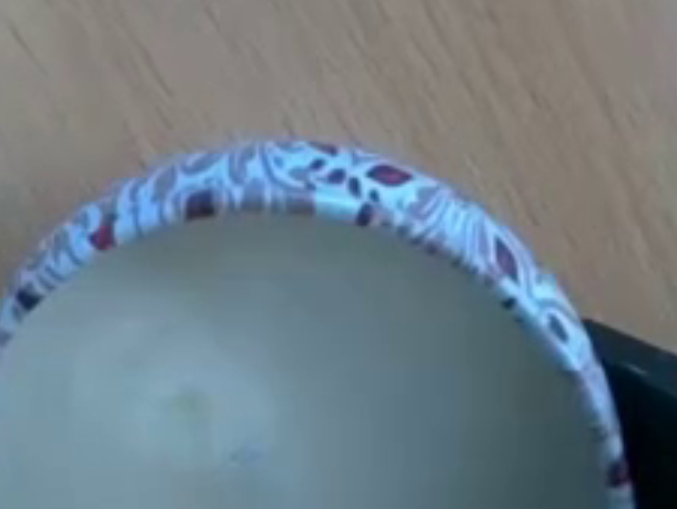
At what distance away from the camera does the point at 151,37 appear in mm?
102

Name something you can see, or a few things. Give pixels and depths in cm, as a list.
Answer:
- round tealight cup (281, 447): 8.8 cm

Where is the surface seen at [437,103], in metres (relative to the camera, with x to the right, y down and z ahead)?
(0.010, -0.016, 0.108)

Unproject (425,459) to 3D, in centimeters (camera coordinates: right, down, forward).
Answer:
(0.7, 1.8, 8.8)

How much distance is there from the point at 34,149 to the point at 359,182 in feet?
0.15

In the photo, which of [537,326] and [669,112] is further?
[669,112]

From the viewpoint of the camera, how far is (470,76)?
10.8cm

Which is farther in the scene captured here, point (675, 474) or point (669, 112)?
point (669, 112)

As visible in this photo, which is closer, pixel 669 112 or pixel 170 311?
pixel 170 311

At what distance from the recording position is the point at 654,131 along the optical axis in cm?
11.2

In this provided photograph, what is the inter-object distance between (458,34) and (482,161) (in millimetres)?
14

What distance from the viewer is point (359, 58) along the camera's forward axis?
0.346 feet

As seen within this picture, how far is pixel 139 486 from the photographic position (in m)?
0.09

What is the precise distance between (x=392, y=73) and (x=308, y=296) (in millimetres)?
34

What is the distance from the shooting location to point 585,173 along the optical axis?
0.11 metres

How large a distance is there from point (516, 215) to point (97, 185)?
0.153 ft

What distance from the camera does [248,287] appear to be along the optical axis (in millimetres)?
83

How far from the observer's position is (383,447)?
0.290 ft
